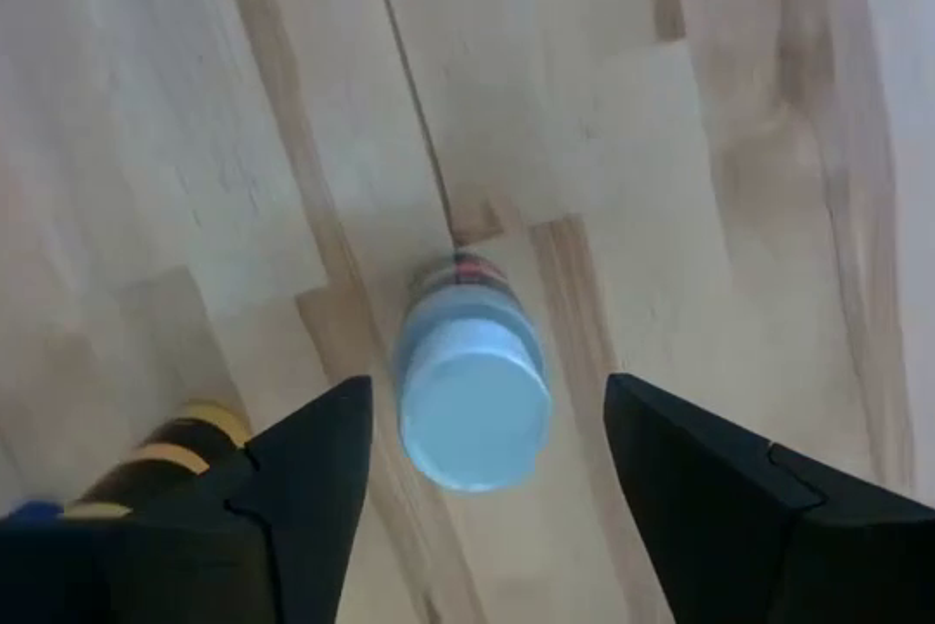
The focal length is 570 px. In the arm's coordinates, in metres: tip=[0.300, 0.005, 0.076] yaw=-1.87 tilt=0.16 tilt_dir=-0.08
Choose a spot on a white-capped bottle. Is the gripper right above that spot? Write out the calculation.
White-capped bottle: at (473, 397)
Spot straight below the gripper: (503, 403)
Gap right in the picture ≈ -0.006 m
Gap up in the picture ≈ 0.006 m
Picture right, in the arm's axes = (cos(yaw), sin(yaw)) = (cos(-1.87), sin(-1.87)) = (-0.295, -0.956)
Picture up, in the arm's axes = (-sin(yaw), cos(yaw)) = (0.956, -0.295)
Move = gap right * picture right + gap up * picture up = -0.006 * (-0.295, -0.956) + 0.006 * (0.956, -0.295) = (0.008, 0.004) m
New position = tip + move = (0.300, 0.005) + (0.008, 0.004) = (0.308, 0.009) m
Length of the move = sqrt(0.008^2 + 0.004^2) = 0.009 m
Lined up (within 0.02 m)? 0.009 < 0.02, so yes
